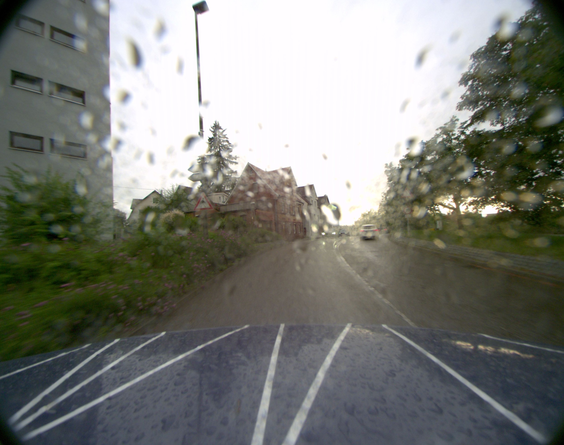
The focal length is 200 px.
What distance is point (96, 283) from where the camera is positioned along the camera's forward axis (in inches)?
146

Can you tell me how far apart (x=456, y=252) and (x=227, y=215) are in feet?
64.3

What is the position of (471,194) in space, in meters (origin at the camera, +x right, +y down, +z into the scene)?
(9.56, -1.52, 10.05)

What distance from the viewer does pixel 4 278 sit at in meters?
3.02

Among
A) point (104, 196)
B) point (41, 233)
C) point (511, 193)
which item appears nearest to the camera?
point (41, 233)

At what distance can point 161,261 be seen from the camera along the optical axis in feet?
16.5

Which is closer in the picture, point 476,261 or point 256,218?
point 476,261

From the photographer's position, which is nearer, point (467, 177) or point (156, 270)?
point (156, 270)

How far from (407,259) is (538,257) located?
11.8ft

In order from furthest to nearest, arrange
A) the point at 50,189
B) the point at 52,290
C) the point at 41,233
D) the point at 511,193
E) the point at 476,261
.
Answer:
the point at 511,193
the point at 476,261
the point at 50,189
the point at 41,233
the point at 52,290

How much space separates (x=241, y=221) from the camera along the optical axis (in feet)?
63.4

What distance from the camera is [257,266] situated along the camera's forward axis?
8.10m

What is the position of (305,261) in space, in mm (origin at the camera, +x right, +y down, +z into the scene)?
(1022, 1691, 9073)

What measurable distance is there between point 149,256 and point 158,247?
30cm

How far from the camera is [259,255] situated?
10881mm

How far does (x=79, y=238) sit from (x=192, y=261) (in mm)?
3045

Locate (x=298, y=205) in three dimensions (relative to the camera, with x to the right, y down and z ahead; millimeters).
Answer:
(2531, -3115, 32196)

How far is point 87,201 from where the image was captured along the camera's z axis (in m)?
5.58

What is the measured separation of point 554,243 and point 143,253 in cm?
1731

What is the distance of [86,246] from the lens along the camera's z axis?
217 inches

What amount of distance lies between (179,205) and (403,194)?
2538cm

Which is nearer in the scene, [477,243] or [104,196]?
[477,243]

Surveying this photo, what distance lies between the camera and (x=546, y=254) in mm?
6464
